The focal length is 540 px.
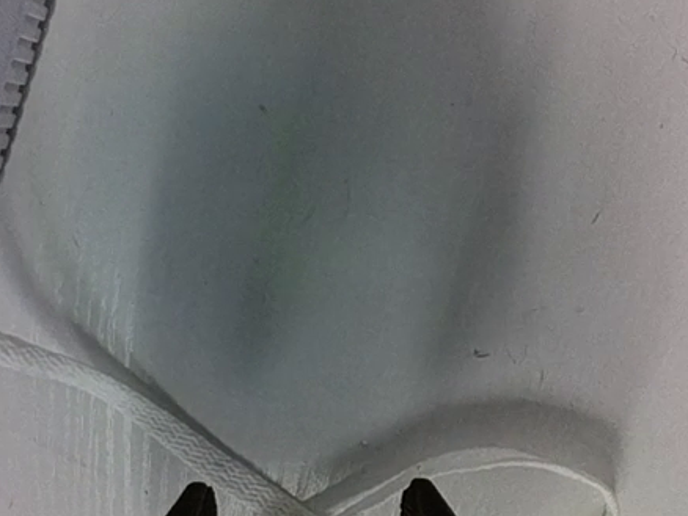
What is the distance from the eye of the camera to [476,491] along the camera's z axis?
0.371 ft

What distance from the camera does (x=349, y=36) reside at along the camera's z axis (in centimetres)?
9.7

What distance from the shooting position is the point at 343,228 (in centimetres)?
10.4

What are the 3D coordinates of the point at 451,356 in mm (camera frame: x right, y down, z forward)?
(22, 20, 108)

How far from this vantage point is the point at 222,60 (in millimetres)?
98

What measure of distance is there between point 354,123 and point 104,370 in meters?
0.07

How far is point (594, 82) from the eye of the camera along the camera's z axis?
0.322ft

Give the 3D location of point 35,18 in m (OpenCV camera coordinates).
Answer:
(-0.064, -0.050, 0.092)

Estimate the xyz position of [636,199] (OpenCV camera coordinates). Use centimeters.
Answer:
(6.2, -1.1, 10.2)

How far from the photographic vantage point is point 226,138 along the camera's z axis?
0.10 meters

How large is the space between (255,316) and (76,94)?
6.0 centimetres

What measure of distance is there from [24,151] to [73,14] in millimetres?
32

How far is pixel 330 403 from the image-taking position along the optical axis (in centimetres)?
11.0

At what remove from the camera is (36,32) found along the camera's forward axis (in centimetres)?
9.5

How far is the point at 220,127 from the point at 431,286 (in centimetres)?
5.1

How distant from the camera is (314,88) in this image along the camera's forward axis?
0.10m

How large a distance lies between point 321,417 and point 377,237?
40 mm

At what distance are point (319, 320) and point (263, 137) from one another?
38 millimetres
